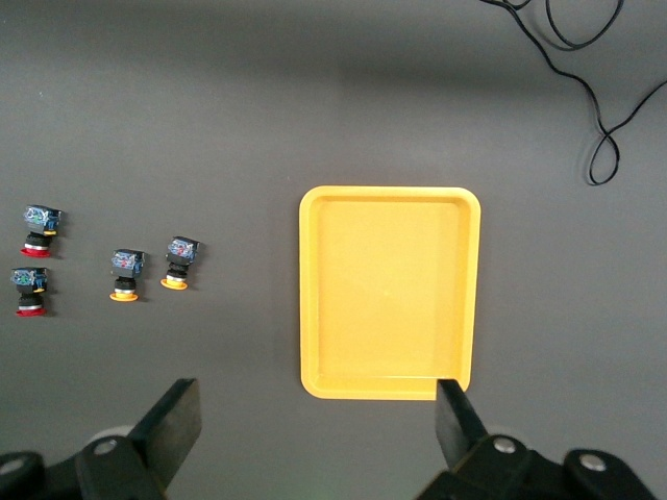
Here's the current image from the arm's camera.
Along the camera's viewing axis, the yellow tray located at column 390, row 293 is 63.6 cm out.
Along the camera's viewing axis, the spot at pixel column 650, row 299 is 62.4 cm out.
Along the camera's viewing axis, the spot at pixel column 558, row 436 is 66.4 cm out.
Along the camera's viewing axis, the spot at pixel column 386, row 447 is 67.8 cm out.
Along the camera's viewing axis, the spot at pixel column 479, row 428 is 11.6 cm out.
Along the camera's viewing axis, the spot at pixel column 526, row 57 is 57.8 cm out.
